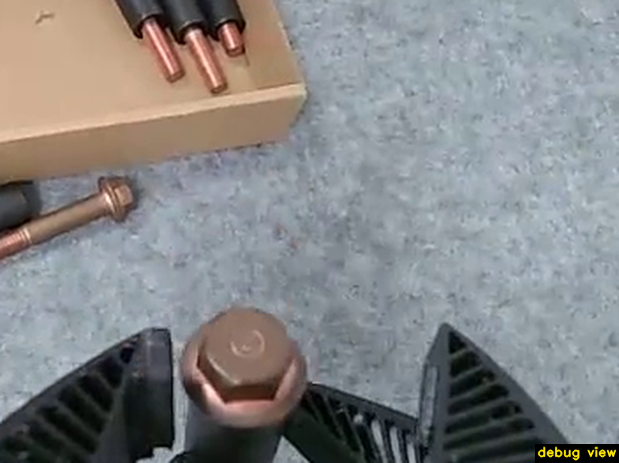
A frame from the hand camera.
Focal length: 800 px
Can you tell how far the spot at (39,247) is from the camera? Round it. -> 0.34 meters
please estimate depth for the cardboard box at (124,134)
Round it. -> 0.33 meters
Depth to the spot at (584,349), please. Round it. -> 0.37 meters
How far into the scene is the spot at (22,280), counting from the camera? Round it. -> 0.33 meters
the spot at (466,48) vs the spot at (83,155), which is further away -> The spot at (466,48)
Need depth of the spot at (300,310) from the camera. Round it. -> 0.35 meters
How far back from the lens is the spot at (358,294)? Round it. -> 0.36 meters
